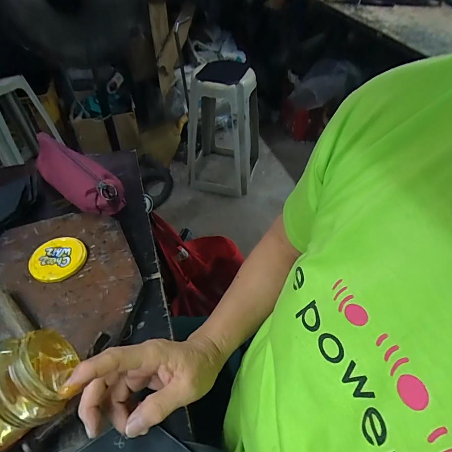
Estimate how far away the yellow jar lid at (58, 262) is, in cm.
43.0
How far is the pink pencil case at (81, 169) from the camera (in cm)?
52.9
